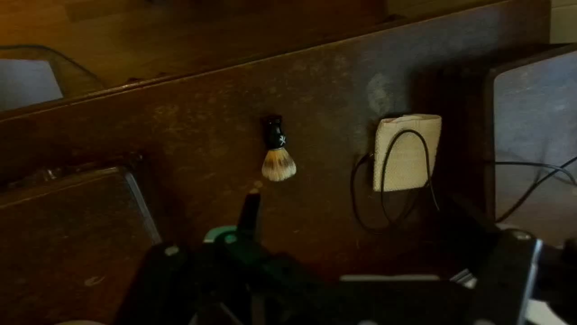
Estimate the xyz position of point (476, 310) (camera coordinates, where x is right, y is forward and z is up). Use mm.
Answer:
(42, 74, -33)

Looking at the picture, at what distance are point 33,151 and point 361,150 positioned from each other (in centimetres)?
52.5

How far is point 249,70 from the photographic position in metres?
0.525

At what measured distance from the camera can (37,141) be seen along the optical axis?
1.607 feet

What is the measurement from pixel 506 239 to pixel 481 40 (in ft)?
1.968

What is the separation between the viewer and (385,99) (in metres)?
0.585

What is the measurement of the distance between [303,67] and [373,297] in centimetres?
49.2

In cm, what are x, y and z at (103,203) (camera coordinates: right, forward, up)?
(-23.3, 41.5, -4.9)

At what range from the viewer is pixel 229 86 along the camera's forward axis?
52.6 centimetres

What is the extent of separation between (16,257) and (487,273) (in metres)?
0.512

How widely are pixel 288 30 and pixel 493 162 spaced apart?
71.6cm

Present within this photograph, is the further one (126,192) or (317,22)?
(317,22)

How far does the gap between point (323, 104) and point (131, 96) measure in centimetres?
30.4

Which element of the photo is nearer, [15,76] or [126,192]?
[126,192]

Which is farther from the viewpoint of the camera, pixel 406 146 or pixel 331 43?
pixel 406 146

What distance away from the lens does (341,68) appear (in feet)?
1.817

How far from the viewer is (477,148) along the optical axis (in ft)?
1.784

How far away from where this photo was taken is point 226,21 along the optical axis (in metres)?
0.983

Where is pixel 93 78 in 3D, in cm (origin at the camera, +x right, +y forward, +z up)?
(-56.2, 95.0, 24.7)

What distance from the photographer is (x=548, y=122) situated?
54.2 cm

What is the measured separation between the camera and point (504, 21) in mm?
590

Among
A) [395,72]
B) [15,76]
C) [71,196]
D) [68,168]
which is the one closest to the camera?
[71,196]

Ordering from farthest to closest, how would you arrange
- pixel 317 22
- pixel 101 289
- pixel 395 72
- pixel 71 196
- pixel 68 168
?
1. pixel 317 22
2. pixel 395 72
3. pixel 68 168
4. pixel 101 289
5. pixel 71 196
